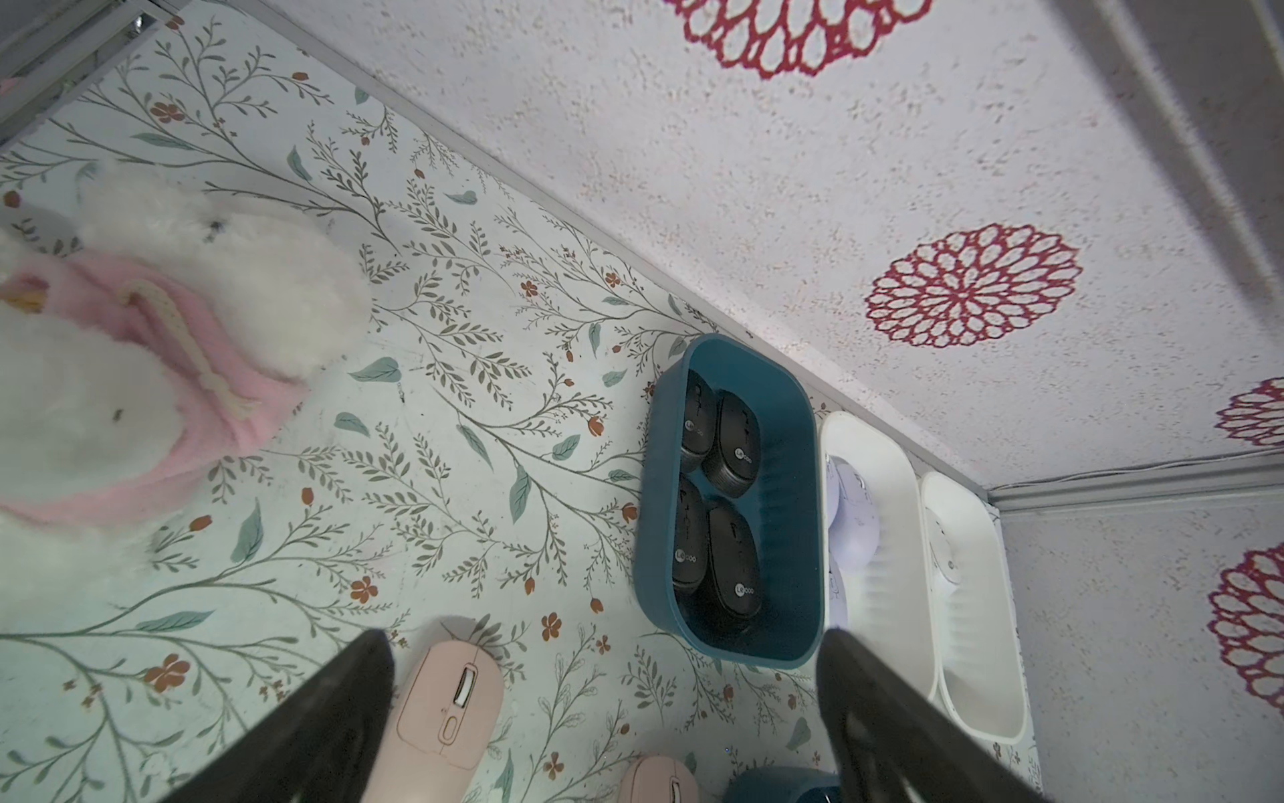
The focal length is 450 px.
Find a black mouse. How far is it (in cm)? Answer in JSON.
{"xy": [733, 461], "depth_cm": 42.1}
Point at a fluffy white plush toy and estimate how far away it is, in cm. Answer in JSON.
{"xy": [167, 336], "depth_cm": 18.1}
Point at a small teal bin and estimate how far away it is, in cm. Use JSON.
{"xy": [778, 506], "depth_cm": 43.5}
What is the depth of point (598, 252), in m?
0.45
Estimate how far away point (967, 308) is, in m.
0.48
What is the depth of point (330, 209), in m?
0.33
